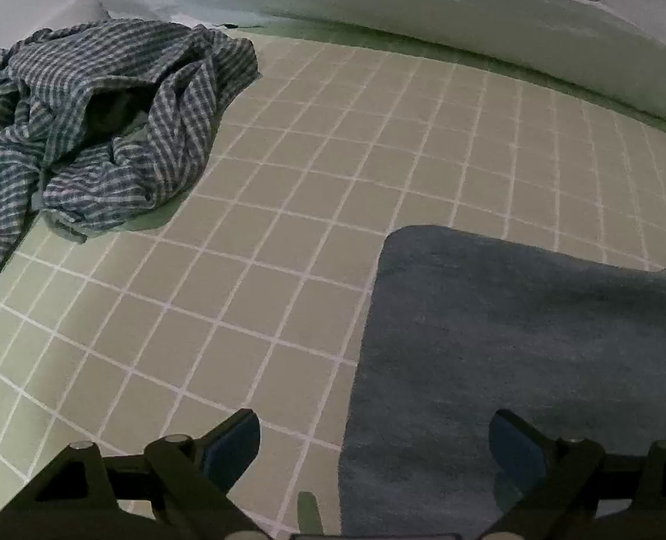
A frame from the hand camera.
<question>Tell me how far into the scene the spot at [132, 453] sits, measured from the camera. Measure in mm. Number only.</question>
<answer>200</answer>
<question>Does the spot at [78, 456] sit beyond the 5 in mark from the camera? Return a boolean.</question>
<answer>false</answer>
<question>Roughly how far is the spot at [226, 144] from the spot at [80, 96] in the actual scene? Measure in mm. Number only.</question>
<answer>132</answer>
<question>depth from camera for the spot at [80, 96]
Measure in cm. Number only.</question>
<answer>26.9</answer>
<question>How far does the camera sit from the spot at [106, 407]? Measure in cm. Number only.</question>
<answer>21.6</answer>
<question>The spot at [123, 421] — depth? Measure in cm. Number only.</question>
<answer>21.1</answer>
